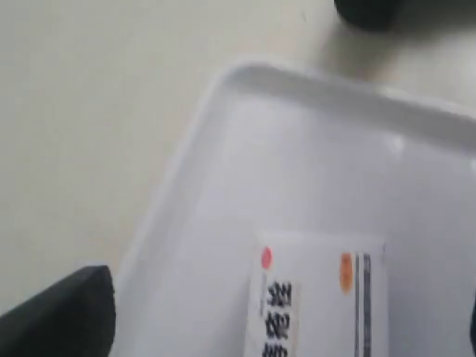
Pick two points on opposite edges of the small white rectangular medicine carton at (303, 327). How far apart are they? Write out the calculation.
Real size: about 5.2 cm
Opposite edges: (246, 327), (388, 327)
Size in pixels = 388 - 246 = 142 px
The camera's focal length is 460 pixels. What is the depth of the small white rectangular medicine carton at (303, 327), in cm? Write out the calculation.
Depth = focal length * real size / size in pixels = 460 * 5.2 / 142 = 16.8 cm
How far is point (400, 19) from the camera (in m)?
0.280
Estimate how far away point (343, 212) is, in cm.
23.1
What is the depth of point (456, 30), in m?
0.276
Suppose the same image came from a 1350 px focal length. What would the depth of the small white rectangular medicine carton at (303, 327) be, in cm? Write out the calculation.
Depth = focal length * real size / size in pixels = 1350 * 5.2 / 142 = 49.4 cm
